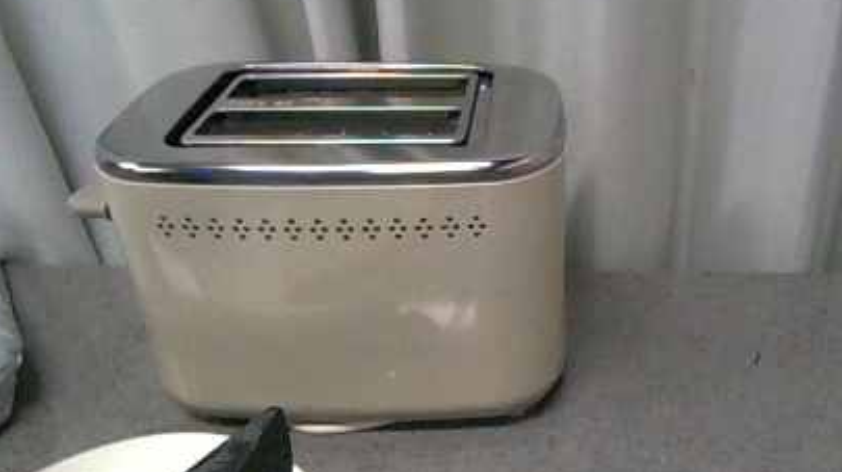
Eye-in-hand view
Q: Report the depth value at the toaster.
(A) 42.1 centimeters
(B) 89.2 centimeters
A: A
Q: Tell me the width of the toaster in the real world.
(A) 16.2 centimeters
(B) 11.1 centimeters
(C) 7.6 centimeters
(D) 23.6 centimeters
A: D
